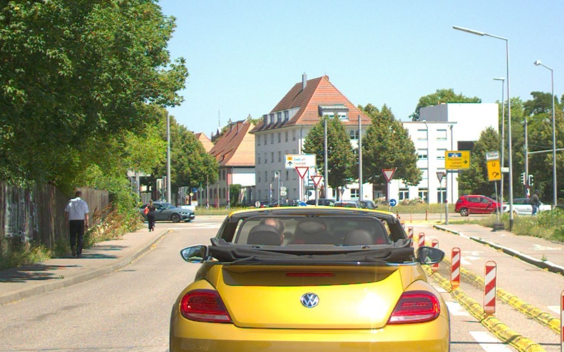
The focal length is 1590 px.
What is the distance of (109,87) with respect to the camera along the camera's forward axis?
3035 cm

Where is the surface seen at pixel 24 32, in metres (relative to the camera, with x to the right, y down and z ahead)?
(-4.46, -2.48, 27.72)

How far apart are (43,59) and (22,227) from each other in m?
11.0

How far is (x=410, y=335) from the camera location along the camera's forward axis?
9.26m

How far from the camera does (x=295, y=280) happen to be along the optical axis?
9.30m

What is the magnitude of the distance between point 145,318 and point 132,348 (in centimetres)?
510

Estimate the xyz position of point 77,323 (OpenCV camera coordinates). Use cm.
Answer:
(-268, 192, 2085)

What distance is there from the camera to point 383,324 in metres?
10.0

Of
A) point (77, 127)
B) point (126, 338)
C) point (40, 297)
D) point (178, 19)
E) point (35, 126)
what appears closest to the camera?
point (126, 338)

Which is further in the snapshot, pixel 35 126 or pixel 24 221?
pixel 24 221

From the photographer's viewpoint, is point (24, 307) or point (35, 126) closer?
point (24, 307)

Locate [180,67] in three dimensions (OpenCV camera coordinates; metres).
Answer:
(-2.64, -2.83, 41.70)

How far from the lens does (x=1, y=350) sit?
16.8 meters

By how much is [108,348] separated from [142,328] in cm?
306

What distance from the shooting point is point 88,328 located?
19891 mm

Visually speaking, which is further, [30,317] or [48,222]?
[48,222]

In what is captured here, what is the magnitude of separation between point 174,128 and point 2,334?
3093 cm

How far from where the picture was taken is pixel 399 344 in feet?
30.1

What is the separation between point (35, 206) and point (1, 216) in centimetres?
373

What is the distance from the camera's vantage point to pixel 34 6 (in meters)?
27.9

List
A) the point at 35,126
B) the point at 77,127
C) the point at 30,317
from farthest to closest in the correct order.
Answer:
the point at 77,127 > the point at 35,126 > the point at 30,317

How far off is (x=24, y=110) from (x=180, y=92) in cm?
1274

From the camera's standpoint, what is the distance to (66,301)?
82.9ft
